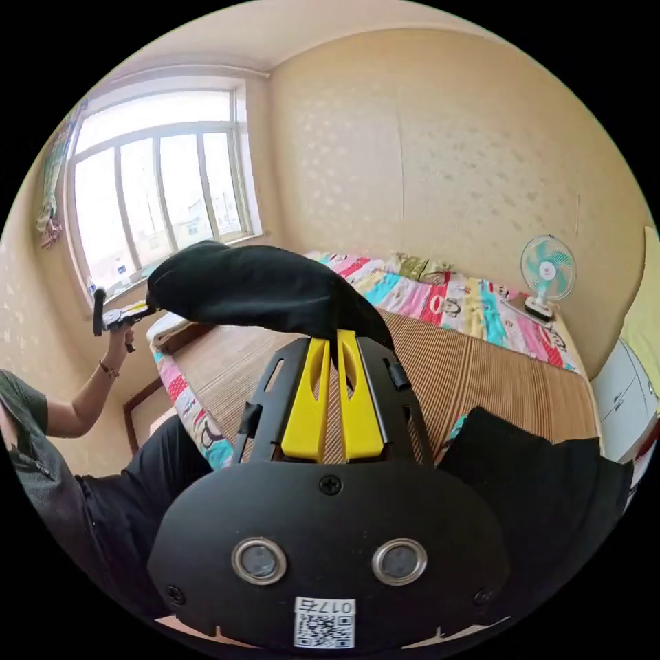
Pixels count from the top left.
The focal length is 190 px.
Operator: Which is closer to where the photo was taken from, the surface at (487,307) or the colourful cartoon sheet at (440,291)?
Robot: The surface at (487,307).
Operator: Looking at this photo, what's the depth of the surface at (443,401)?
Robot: Around 44.7cm.
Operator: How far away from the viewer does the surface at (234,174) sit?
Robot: Around 137.3cm.
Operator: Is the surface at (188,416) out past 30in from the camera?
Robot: Nope.
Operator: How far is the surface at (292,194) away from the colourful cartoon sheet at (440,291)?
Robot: Around 163.2cm.
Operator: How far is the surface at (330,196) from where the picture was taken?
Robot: Around 139.7cm.
